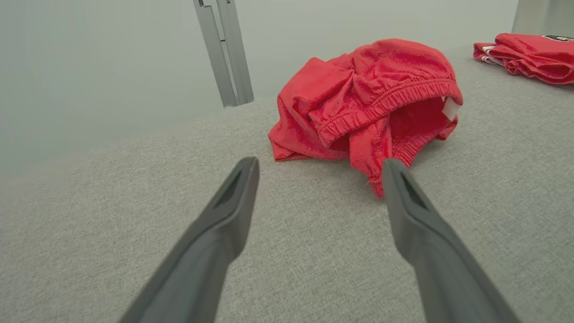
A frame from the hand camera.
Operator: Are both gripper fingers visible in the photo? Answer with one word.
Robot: Yes
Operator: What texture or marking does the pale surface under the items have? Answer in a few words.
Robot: Fine speckled texture
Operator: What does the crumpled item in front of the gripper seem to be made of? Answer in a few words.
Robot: Fabric
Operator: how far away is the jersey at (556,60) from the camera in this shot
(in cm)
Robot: 37.1 cm
